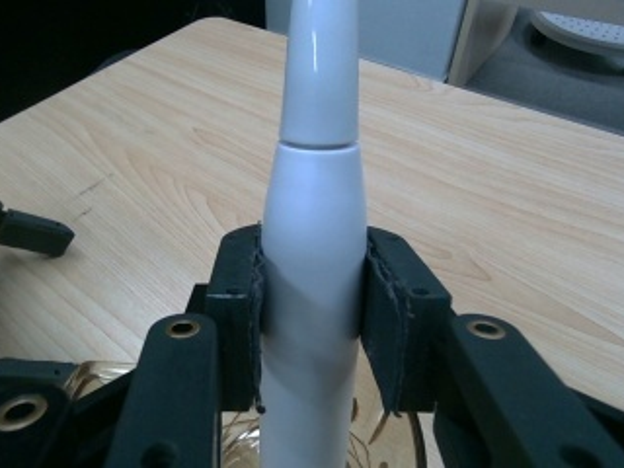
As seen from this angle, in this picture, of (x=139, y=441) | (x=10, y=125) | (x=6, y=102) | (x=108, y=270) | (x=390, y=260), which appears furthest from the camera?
(x=6, y=102)

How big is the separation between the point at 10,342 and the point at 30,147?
0.19m

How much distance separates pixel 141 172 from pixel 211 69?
160 mm

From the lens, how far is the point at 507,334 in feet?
0.23

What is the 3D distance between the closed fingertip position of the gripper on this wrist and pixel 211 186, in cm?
21.2

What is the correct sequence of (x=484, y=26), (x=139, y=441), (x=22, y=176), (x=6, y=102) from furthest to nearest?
1. (x=484, y=26)
2. (x=6, y=102)
3. (x=22, y=176)
4. (x=139, y=441)

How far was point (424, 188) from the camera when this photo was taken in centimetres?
30.7

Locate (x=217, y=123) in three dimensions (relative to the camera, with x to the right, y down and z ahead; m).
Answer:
(-0.082, -0.095, 0.358)

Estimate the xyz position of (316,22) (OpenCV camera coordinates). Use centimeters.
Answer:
(0.1, -3.9, 7.8)

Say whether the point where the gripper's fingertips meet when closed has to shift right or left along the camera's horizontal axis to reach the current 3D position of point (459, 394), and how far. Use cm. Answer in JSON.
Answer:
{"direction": "right", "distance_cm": 2.5}

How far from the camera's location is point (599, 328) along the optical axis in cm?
23.8

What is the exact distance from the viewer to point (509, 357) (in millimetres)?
65

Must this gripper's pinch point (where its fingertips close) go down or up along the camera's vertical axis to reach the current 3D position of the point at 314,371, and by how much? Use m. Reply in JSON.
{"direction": "down", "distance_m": 0.024}

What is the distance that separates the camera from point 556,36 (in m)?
1.54

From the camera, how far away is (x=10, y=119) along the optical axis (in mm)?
367

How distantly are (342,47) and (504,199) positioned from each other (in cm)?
25.3

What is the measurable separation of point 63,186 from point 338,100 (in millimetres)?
300

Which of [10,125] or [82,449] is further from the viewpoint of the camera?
[10,125]

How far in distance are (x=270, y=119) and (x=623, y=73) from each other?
165.2 cm

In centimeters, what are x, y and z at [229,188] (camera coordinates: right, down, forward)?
(-6.1, -3.4, 30.7)

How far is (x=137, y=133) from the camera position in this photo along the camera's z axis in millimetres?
351

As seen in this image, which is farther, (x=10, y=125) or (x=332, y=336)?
(x=10, y=125)

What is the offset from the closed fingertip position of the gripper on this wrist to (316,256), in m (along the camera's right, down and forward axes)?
(0.002, -0.002, -0.026)

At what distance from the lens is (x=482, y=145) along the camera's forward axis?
0.34m

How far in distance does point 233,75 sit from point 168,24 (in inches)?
53.36

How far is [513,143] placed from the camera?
341 millimetres

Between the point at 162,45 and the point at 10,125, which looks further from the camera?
the point at 162,45
